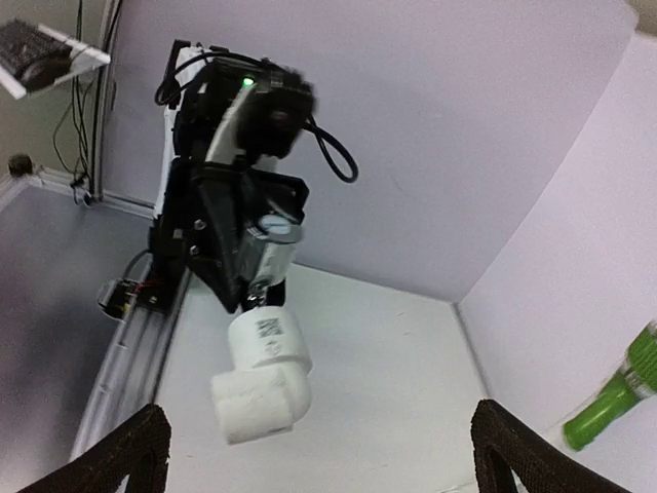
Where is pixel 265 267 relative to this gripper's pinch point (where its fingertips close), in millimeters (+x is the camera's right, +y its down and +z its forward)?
(-30, -41, 80)

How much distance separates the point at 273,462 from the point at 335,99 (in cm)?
66.0

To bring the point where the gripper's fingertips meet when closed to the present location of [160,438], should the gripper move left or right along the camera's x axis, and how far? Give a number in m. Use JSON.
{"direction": "left", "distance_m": 0.050}

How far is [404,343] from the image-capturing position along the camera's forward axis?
78.7 cm

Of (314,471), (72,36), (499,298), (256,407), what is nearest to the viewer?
(256,407)

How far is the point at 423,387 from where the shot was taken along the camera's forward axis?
27.46 inches

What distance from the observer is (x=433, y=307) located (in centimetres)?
93.9

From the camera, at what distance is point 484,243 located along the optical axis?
905 mm

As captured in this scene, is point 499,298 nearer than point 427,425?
No

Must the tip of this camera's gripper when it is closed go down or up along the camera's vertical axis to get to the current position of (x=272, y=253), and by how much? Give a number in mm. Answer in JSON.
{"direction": "up", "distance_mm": 48}

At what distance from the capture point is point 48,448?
0.33 meters

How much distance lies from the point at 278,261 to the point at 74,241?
67.6cm

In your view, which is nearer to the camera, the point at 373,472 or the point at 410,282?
the point at 373,472

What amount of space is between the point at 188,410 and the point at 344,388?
28.9cm

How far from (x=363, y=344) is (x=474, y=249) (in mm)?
428

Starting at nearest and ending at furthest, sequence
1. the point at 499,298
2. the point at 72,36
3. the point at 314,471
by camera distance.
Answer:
the point at 314,471, the point at 72,36, the point at 499,298

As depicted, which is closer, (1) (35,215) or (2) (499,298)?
(1) (35,215)

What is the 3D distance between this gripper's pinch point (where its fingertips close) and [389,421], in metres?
0.59

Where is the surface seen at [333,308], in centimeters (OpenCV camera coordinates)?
(2.8, 13.8, 79.2)

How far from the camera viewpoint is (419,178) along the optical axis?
77.8 cm

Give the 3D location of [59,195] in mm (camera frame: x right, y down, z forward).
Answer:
(-645, -128, 703)

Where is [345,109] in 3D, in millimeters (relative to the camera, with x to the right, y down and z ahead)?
(50, -278, 676)

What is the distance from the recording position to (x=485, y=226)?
34.27 inches

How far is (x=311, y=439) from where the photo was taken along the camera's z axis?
20.69 inches

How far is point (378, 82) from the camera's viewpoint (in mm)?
644

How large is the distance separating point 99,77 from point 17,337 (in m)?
0.52

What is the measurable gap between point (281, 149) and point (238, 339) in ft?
0.38
